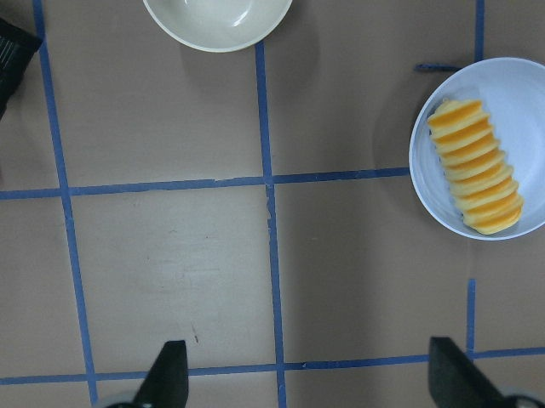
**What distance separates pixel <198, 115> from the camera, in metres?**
0.450 metres

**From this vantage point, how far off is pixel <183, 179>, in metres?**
0.462 metres

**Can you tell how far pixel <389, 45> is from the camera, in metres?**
0.439 metres

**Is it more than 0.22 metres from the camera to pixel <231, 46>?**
Yes

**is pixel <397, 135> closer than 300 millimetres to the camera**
No

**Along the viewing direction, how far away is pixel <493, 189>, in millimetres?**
421 millimetres

